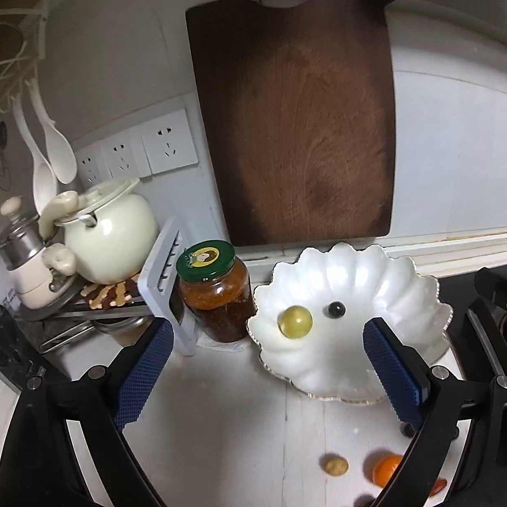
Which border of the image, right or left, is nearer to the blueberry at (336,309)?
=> right
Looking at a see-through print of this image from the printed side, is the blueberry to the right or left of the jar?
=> right
